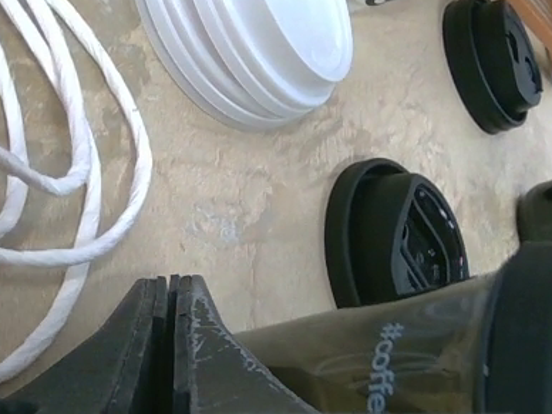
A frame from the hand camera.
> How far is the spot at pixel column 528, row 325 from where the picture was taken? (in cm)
Roughly 10.0 centimeters.
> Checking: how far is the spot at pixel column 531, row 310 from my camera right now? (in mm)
Roughly 101 millimeters.
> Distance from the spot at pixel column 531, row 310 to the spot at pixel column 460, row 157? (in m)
Roughly 0.268 meters.
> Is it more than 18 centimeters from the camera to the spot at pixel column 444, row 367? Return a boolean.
False
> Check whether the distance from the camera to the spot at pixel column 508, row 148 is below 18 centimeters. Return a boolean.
False
